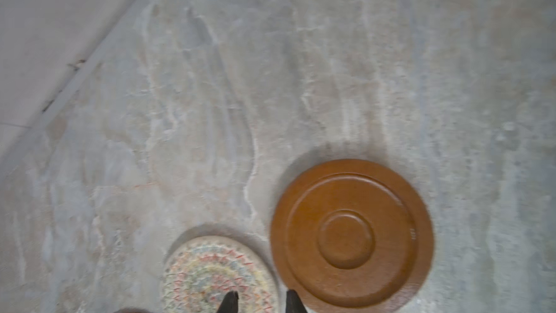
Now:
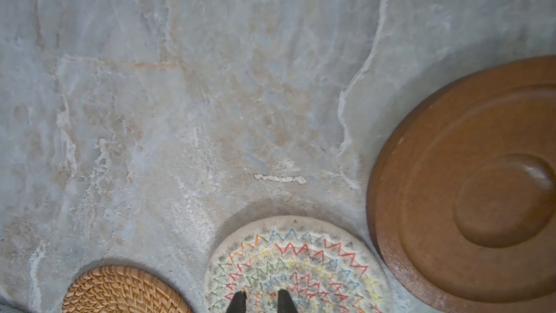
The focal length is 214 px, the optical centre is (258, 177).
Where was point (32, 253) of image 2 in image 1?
[76, 311]
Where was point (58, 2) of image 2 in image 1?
[94, 159]
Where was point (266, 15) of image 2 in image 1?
[198, 153]
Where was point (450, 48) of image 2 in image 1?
[294, 157]
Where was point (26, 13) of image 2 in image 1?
[77, 166]
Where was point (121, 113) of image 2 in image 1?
[128, 213]
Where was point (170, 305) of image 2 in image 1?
out of view
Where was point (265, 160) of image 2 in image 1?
[210, 231]
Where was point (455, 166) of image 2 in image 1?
[311, 221]
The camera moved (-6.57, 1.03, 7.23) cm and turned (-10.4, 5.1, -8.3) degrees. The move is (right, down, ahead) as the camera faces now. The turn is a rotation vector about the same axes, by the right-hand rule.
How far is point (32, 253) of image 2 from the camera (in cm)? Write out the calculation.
Match in image 1: (76, 311)
Lens distortion: small, but non-square pixels can throw off triangulation
Estimated depth ≈ 15.4 cm
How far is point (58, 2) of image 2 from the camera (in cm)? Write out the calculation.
Match in image 1: (94, 159)
Lens distortion: small, but non-square pixels can throw off triangulation
Estimated depth ≈ 11.5 cm
